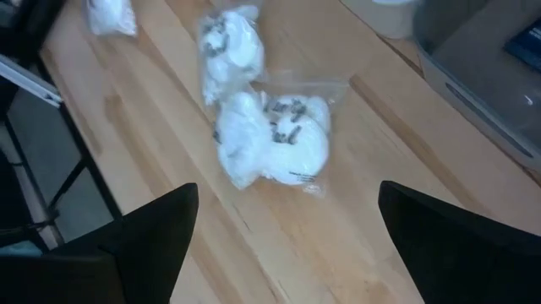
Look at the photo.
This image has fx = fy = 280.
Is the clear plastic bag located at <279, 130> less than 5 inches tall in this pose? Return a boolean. true
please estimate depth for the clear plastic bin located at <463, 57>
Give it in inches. 8.0
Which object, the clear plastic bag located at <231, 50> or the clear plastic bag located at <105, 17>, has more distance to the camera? clear plastic bag located at <105, 17>
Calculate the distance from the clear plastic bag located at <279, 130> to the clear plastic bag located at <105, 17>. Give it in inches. 11.4
